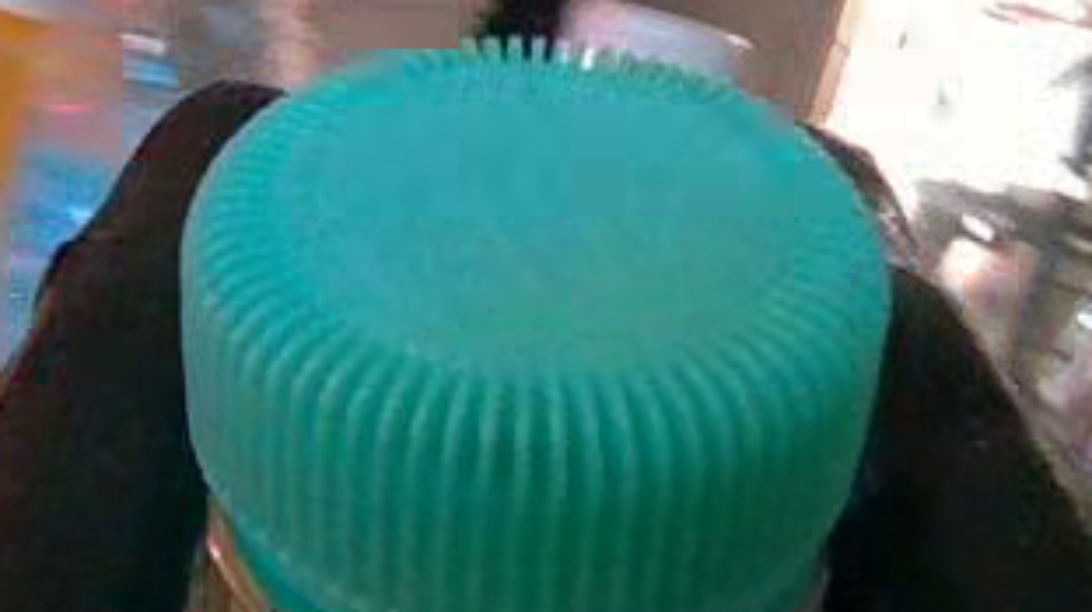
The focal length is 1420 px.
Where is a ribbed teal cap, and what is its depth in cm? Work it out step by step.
Location: (537, 319)
Edge pixels: (187, 342), (864, 421)
Size in pixels = sqrt((864 - 187)**2 + (421 - 342)**2) = 682 px
Physical size ~ 2.9 cm
Depth = focal length * physical size / size in pixels = 1420 * 2.9 / 682 = 6.0 cm
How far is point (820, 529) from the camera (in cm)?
6.1
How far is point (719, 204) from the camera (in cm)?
6.5
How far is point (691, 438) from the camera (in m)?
0.056
